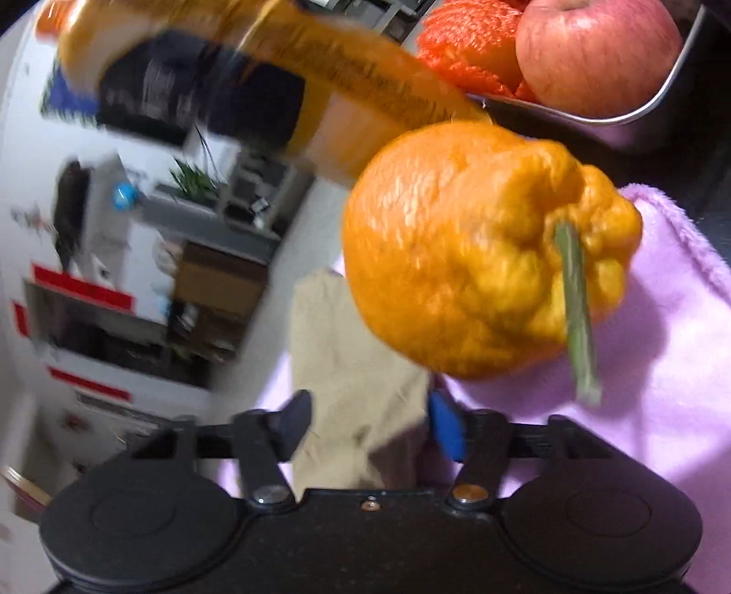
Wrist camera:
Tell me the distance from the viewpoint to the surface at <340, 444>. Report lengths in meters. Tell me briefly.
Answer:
Roughly 0.20 metres from the viewpoint.
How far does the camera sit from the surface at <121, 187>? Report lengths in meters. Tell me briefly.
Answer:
Somewhere near 1.65 metres.
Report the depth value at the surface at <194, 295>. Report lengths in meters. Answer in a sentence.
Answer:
It's roughly 2.04 metres from the lens.
